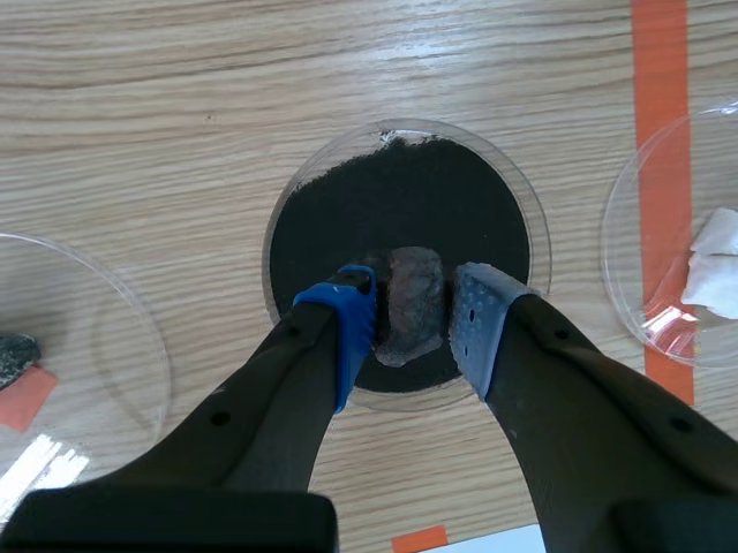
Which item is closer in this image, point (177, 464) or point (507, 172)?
point (177, 464)

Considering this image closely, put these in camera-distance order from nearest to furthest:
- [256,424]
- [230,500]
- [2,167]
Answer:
[230,500] < [256,424] < [2,167]

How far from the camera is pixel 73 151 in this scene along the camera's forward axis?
0.133 metres

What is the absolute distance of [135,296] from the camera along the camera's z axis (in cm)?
14.1

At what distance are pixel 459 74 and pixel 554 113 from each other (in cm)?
3.5

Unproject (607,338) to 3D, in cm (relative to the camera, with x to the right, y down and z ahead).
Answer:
(8.5, 1.9, 16.5)

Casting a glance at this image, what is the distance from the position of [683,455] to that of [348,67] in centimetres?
13.0

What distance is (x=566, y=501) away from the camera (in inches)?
3.56

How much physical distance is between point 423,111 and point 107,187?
0.100 metres

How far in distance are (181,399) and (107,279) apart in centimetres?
4.4

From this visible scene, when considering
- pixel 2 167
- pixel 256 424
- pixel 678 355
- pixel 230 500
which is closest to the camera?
pixel 230 500

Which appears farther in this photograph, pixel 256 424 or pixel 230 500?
pixel 256 424

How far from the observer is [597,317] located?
0.163 meters

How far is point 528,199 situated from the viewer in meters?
0.154

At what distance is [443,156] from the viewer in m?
0.146

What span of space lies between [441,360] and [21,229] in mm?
136

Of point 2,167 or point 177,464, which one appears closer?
point 177,464

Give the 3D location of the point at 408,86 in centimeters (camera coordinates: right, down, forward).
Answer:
(1.1, -6.3, 14.4)

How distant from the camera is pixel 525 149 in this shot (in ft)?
0.497

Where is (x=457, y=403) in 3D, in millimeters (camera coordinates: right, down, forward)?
(30, 42, 160)

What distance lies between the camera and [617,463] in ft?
0.251

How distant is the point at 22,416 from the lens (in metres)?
0.141

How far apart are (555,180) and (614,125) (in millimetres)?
28
